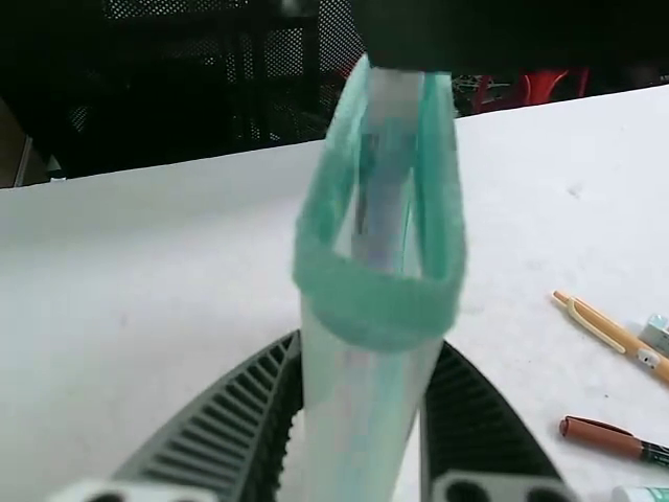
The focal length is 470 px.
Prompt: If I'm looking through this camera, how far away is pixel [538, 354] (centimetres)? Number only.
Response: 33.0

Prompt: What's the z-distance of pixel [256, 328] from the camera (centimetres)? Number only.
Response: 34.7

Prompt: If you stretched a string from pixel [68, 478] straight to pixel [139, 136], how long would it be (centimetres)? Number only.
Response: 48.6

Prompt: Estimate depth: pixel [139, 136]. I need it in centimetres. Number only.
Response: 64.6

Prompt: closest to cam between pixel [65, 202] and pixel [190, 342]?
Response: pixel [190, 342]

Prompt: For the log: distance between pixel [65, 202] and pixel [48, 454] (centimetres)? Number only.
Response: 26.1

